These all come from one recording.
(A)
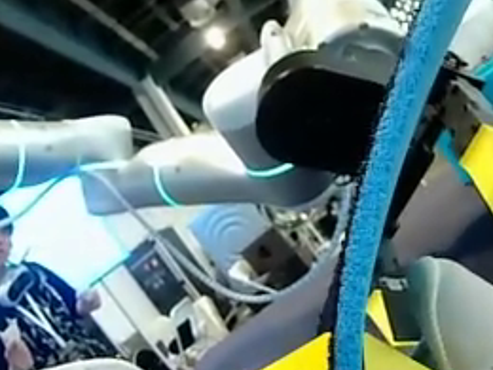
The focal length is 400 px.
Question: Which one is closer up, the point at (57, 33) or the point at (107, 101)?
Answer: The point at (57, 33)

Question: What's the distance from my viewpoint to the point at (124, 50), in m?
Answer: 5.96 m

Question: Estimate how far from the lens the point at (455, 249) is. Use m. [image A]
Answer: 0.40 m

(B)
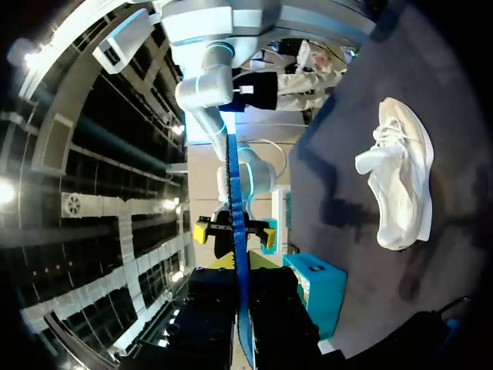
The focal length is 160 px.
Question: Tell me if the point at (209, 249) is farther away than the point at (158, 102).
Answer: No

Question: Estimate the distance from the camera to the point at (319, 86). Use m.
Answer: 1.27 m

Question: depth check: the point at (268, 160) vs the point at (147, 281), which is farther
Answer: The point at (147, 281)

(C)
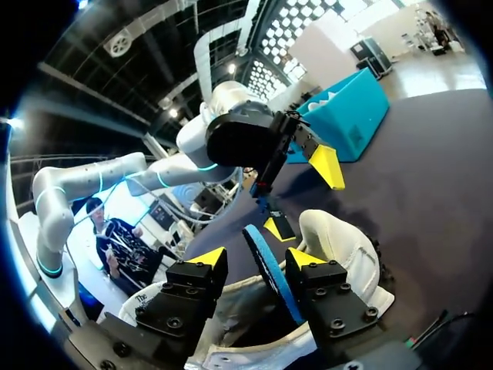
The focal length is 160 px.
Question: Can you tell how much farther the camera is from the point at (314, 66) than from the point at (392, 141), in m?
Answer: 4.04 m

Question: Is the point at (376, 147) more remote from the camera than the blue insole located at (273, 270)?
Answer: Yes

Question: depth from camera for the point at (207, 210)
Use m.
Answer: 2.59 m

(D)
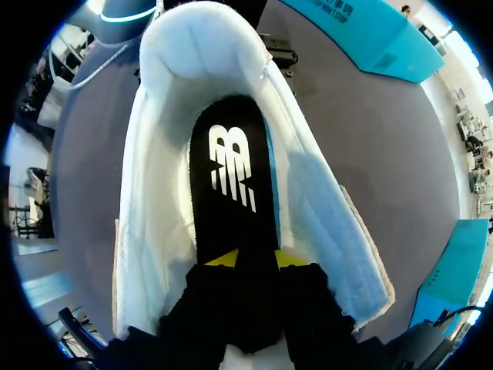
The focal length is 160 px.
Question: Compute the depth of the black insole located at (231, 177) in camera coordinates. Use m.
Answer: 0.10 m

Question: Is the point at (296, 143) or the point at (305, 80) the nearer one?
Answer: The point at (296, 143)

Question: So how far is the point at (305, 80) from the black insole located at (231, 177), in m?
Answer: 0.15 m

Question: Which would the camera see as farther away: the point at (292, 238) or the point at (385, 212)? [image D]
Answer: The point at (385, 212)

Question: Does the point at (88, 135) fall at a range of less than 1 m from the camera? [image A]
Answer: Yes

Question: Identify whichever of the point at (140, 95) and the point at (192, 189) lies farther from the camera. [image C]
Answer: The point at (140, 95)

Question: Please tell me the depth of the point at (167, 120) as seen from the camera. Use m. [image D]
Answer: 0.07 m

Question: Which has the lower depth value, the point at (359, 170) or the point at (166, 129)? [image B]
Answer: The point at (359, 170)

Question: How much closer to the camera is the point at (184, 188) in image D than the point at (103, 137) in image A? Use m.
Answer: 0.53 m

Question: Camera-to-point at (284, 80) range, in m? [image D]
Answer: 0.05 m

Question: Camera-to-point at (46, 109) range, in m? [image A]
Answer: 5.60 m

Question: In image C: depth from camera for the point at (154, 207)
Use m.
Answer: 4.09 m

